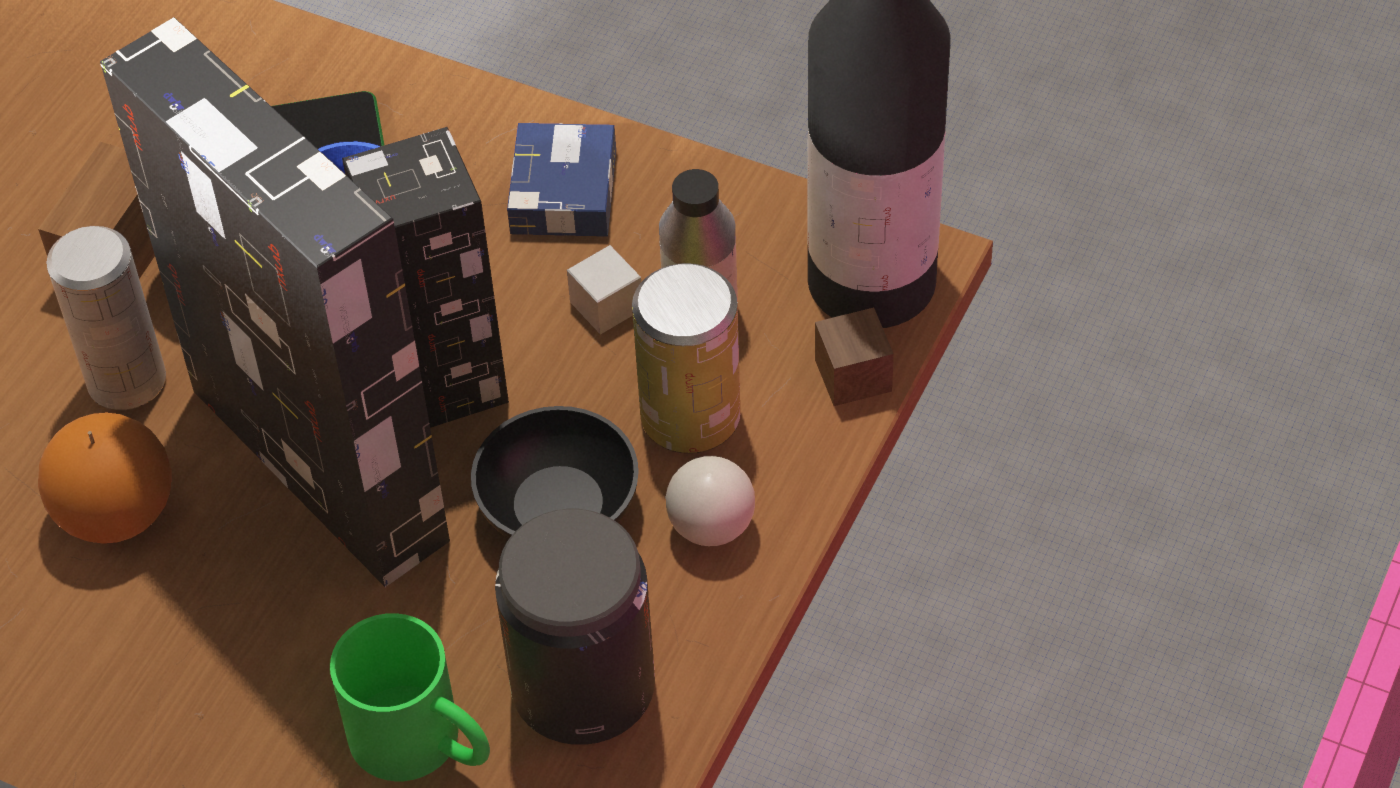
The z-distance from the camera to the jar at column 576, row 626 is 1.60 m.
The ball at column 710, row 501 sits 1.75 m from the camera.
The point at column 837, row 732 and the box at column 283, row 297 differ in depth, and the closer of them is the box at column 283, row 297.
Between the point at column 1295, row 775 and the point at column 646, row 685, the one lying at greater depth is the point at column 1295, row 775.
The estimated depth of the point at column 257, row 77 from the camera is 2.06 m.
